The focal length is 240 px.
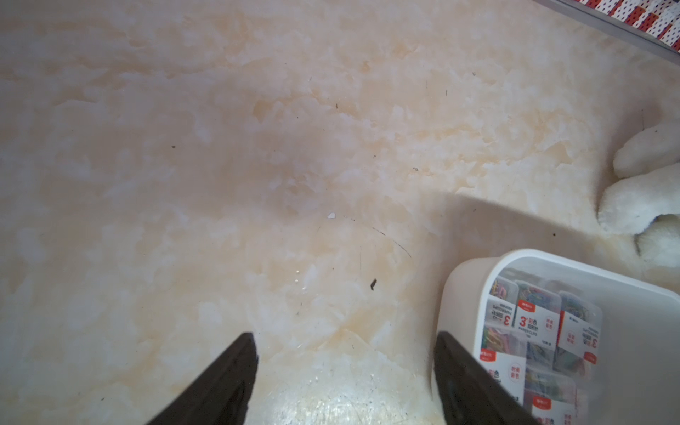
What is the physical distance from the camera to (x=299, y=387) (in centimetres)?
19.6

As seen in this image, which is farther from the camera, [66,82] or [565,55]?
[565,55]

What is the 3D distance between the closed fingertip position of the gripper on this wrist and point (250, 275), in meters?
0.129

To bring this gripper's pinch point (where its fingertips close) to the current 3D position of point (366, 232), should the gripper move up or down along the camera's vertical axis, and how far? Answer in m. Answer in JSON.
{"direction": "up", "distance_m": 0.031}

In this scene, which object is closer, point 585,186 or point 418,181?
point 418,181

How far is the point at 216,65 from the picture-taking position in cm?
21.3

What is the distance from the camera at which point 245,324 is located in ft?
0.634

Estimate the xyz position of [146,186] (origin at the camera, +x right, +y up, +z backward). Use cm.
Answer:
(-15.6, 1.7, -18.9)

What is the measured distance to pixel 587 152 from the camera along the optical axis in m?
0.306

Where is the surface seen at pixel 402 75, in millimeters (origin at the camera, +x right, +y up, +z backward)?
(65, 136, -257)

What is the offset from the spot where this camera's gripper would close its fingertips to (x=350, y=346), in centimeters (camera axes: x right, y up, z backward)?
(0.6, -6.1, -11.4)

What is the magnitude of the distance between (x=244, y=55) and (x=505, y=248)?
32.0 cm

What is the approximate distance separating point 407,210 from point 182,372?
8.88 inches

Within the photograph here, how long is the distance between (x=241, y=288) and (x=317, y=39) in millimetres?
233

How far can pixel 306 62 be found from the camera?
0.766 feet

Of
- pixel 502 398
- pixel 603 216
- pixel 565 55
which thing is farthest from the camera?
pixel 565 55

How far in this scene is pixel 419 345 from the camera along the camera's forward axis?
0.223m

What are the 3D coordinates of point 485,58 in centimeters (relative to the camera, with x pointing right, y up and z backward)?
(17.2, 17.2, -28.7)

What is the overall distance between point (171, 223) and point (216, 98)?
0.352 ft

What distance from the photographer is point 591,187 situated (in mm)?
300

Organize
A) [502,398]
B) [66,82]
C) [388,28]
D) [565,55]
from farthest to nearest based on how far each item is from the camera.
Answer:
[565,55] > [388,28] > [66,82] > [502,398]

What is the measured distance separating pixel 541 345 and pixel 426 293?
0.099 metres

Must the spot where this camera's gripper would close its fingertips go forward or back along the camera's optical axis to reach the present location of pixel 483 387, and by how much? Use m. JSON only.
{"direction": "back", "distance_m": 0.029}

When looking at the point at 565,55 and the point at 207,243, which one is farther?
the point at 565,55

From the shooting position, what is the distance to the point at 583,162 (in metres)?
0.302

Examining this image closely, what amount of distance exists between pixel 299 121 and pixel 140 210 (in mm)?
147

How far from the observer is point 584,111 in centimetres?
31.4
